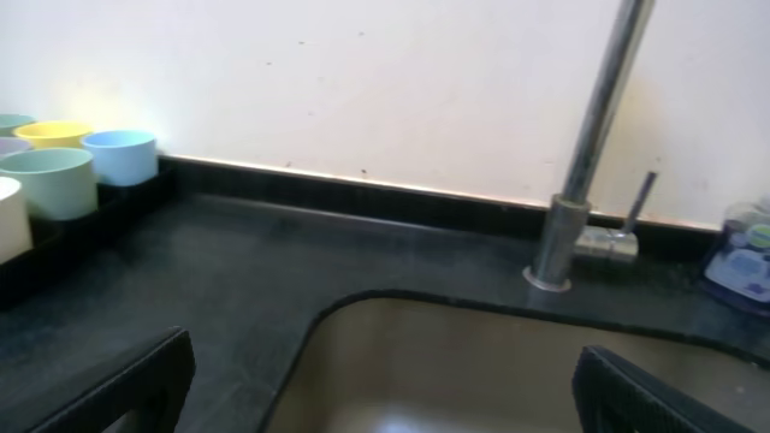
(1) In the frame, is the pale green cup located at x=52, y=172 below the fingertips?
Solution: no
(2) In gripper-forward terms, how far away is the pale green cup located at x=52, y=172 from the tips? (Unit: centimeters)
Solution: 27.0 cm
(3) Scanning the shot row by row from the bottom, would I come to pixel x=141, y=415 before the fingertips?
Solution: yes
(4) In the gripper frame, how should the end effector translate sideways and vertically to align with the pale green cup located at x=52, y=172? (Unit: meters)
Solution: 0.317 m left, then 0.059 m down
